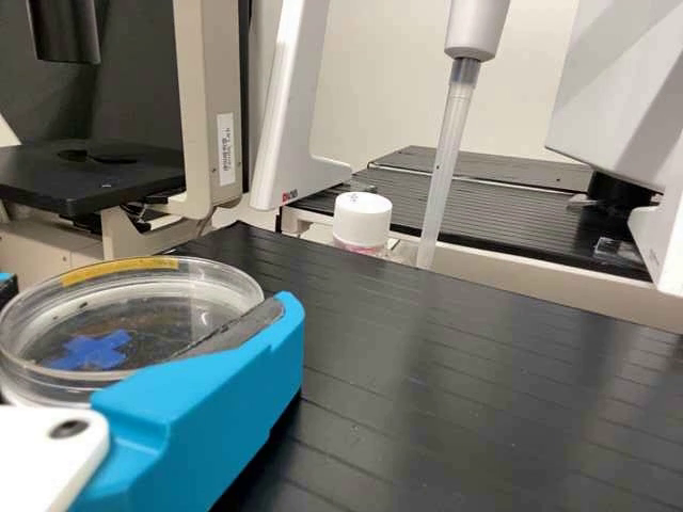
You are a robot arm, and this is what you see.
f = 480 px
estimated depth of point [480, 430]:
16.0cm.
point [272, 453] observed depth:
14.3cm.
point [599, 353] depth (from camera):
21.4cm.
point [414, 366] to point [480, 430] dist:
3.9cm.
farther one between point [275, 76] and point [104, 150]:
Point [104, 150].
